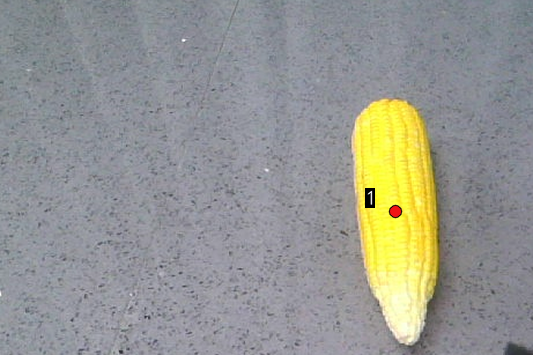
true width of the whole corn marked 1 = 0.05 m.
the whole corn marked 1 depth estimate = 0.33 m.
